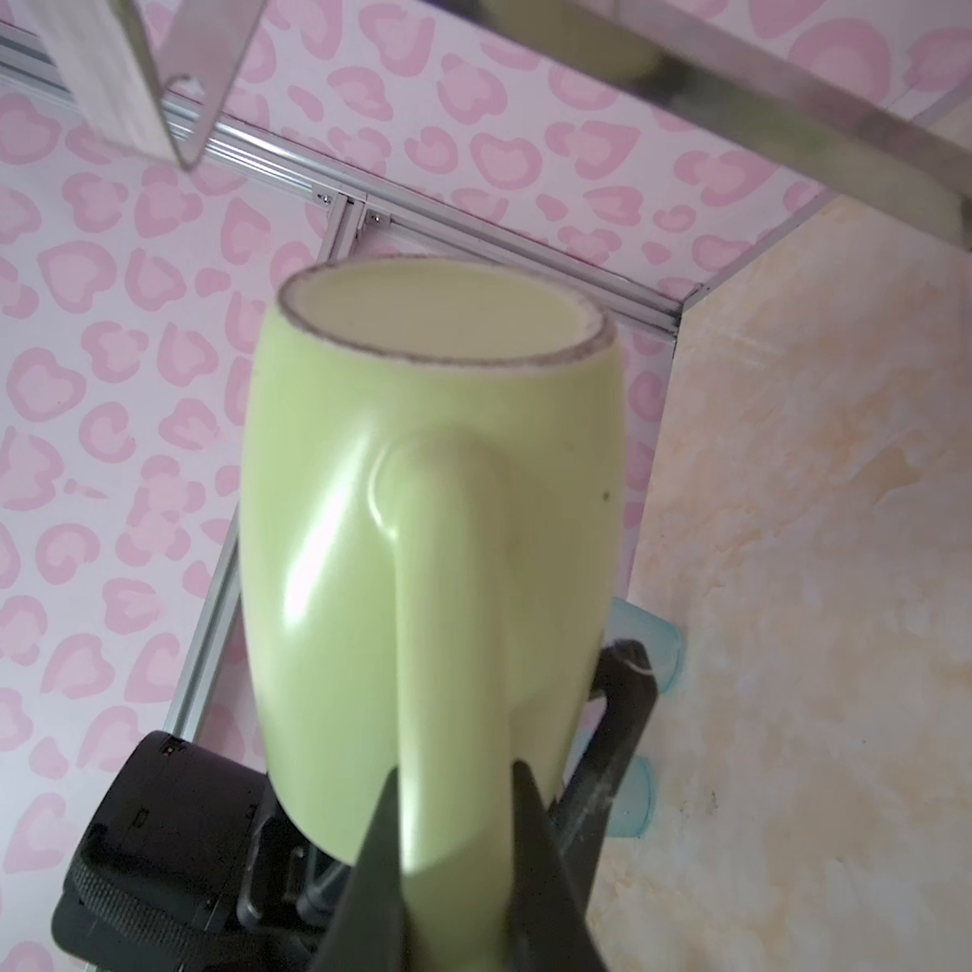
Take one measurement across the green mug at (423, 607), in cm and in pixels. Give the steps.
Real size ≈ 9.5 cm
Opposite edges: (405, 903), (446, 258)
Size in the image = sqrt((446 - 405)^2 + (903 - 258)^2) = 646 px
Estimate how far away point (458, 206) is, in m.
0.610
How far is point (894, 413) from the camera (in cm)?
31.8
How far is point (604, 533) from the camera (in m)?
0.087
